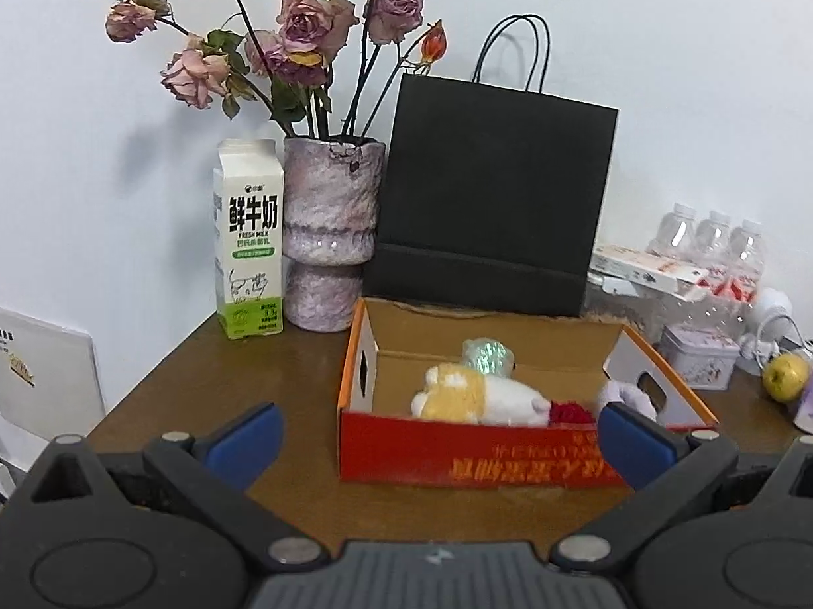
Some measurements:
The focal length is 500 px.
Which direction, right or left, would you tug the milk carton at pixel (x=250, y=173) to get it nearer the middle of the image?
Right

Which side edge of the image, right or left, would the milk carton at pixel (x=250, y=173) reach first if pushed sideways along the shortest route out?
Left

